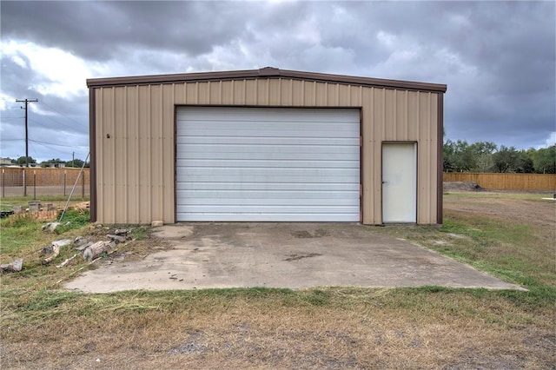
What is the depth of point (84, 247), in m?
7.316
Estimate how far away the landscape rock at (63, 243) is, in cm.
750.0
